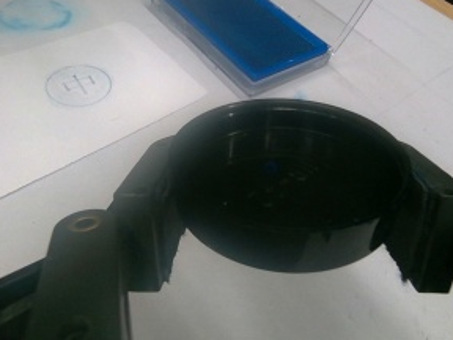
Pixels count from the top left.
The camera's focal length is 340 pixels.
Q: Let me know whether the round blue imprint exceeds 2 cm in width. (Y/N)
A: Y
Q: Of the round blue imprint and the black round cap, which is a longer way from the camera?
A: the round blue imprint
